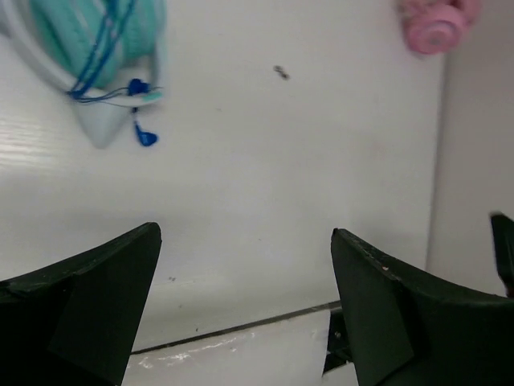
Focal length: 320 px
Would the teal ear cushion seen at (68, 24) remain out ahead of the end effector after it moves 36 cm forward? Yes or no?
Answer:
No
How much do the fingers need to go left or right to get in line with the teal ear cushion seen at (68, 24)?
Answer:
14.7 cm to the left
